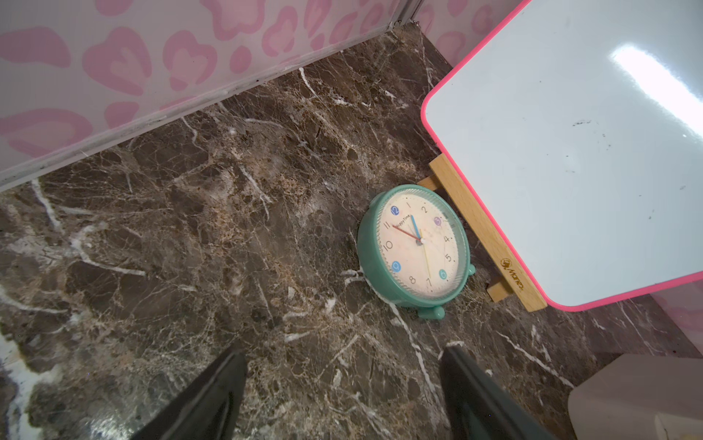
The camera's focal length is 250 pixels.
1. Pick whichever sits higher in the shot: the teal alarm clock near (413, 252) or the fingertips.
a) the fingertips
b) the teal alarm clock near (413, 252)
b
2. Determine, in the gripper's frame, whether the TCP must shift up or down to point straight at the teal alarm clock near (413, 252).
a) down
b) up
a
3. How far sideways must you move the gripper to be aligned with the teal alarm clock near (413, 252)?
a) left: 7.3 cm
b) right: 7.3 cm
b
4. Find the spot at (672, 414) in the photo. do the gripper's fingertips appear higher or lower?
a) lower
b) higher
b
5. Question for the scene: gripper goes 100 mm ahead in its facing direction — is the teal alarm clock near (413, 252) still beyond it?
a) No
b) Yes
b
